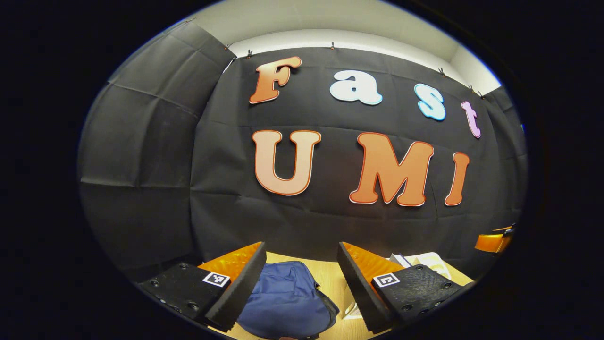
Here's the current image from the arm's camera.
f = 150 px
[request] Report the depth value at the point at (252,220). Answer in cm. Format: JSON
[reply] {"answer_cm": 69.1}
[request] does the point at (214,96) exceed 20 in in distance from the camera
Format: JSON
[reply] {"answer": true}
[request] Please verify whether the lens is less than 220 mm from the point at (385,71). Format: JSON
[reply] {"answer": false}
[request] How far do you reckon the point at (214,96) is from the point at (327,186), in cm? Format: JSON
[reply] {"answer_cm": 76.9}
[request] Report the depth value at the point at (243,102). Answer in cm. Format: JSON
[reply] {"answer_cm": 65.3}
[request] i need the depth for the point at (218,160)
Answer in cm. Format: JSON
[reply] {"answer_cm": 63.8}
